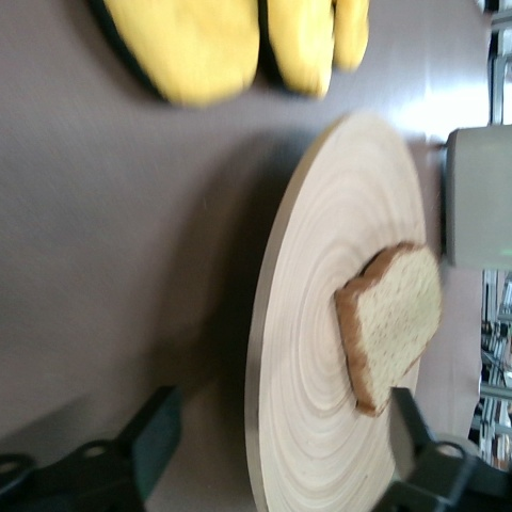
### How do I reposition the tool tip sideways and up or down so it's aimed at the plate at x=307, y=320?
right 0.8 cm; up 1.2 cm

### fingertips to the bread at x=393, y=320, forward component along the gripper's pointing direction only?
[1] 34.6 cm
[2] 19.2 cm
[2]

### The gripper needs to line up with the bread at x=393, y=320; what side-to-side move does that take?
[1] right 8.1 cm
[2] left 8.1 cm
[1]

